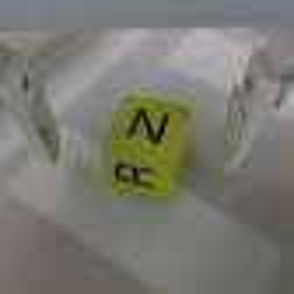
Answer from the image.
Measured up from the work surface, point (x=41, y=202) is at 0.0 cm.
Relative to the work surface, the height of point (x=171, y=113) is 3.6 cm.
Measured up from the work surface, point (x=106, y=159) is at 2.5 cm.
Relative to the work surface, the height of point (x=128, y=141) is 3.5 cm.
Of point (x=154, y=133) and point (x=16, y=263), point (x=16, y=263) is lower.
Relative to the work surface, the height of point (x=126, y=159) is 2.9 cm.
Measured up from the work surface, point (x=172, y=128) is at 3.6 cm.
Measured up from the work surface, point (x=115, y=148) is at 3.3 cm.
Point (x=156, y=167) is 2.9 cm above the work surface.
